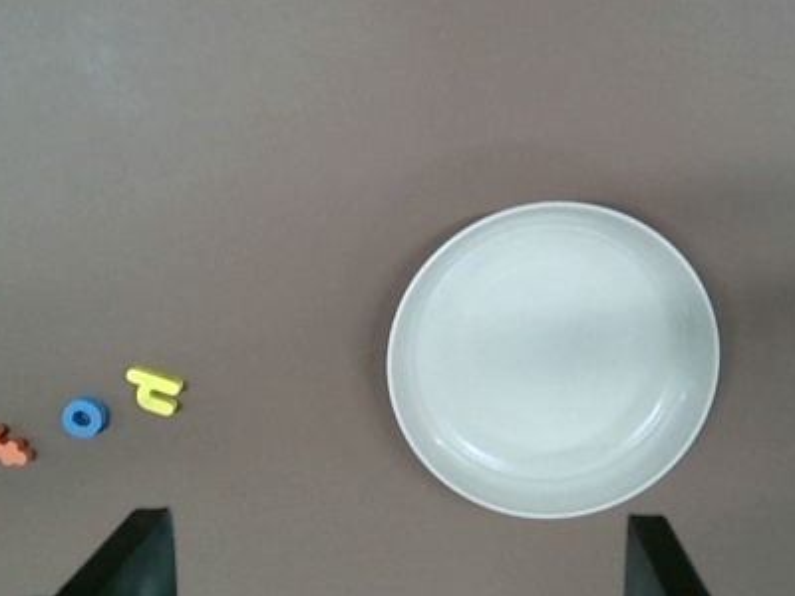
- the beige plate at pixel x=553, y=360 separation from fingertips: 320 mm.
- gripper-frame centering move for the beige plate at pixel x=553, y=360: 73 mm to the right / 44 mm down.
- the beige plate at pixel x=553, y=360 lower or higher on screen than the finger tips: Higher.
